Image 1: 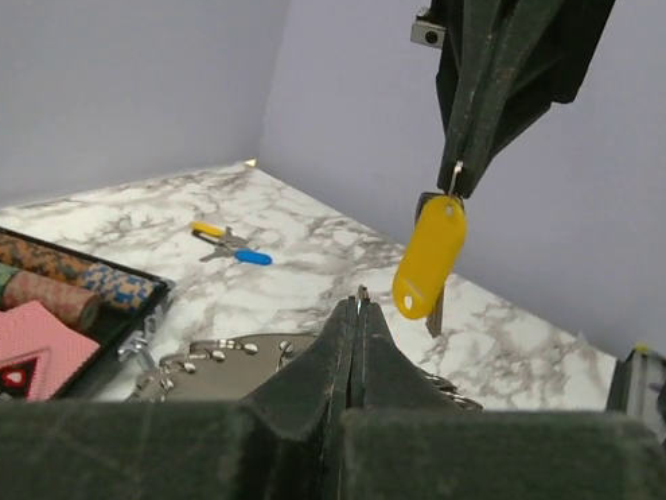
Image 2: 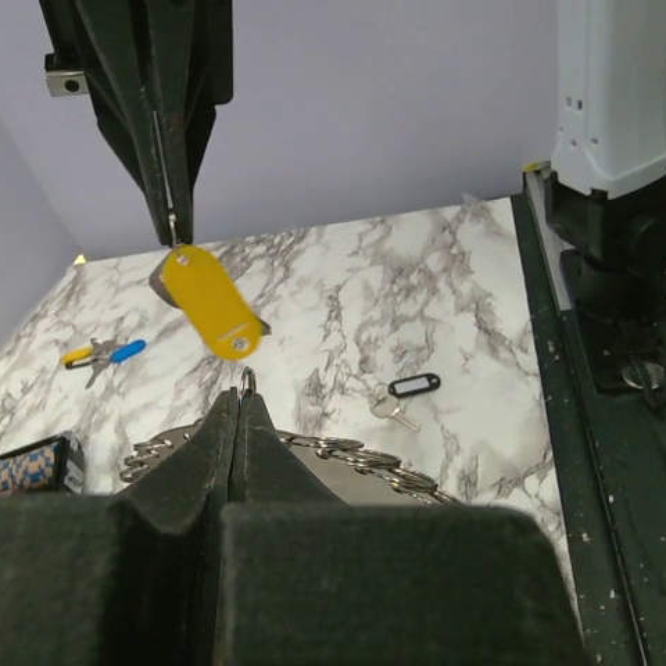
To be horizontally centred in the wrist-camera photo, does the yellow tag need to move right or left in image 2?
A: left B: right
B: right
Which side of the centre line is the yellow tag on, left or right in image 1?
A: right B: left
A: right
